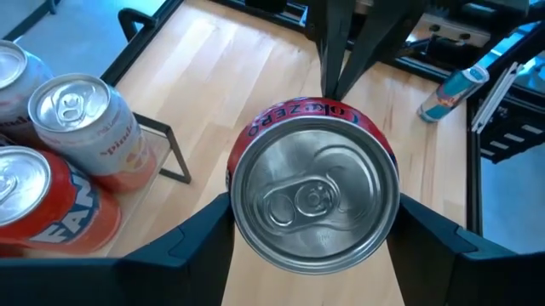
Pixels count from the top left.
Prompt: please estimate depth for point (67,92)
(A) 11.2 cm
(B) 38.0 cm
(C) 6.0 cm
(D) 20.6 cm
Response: (D) 20.6 cm

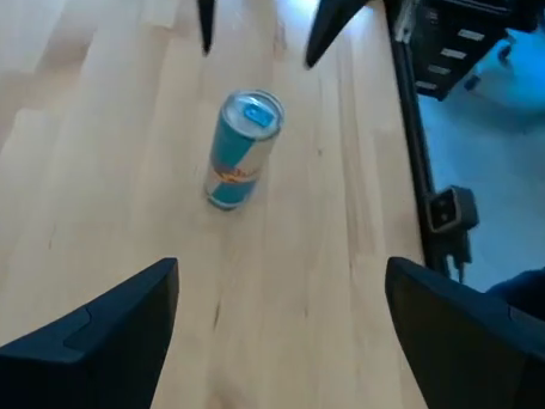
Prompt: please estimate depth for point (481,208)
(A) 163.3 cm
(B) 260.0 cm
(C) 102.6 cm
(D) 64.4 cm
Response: (A) 163.3 cm

